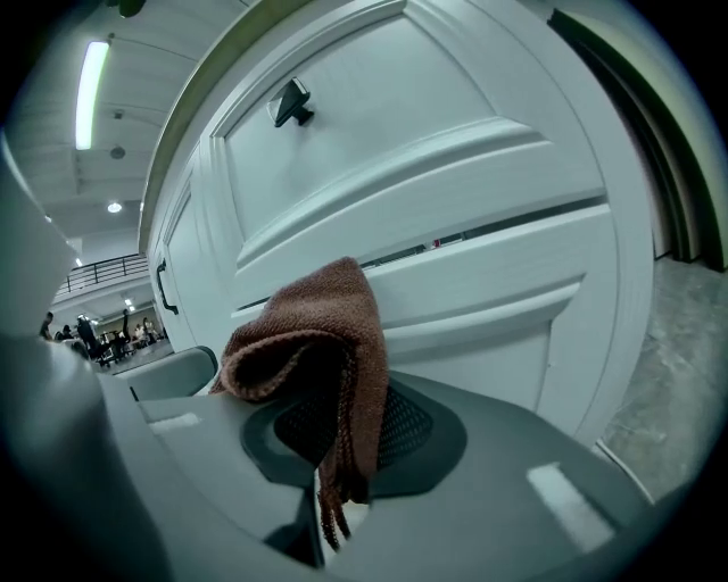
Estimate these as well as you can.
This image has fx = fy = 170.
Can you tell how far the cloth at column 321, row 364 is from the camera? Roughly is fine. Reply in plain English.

It's 86mm away.

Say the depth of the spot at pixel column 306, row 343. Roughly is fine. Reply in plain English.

Estimated at 77mm.

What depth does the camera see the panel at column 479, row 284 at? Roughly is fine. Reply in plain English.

70mm from the camera.

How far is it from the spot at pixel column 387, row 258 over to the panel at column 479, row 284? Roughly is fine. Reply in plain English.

It comes to 46mm.

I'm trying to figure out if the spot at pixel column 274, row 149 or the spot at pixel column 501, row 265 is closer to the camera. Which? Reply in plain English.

The spot at pixel column 501, row 265 is closer.

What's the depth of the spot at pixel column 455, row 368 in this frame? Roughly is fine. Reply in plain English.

I'd estimate 88mm.

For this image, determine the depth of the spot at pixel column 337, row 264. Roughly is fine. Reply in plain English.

The camera is 98mm from the spot at pixel column 337, row 264.

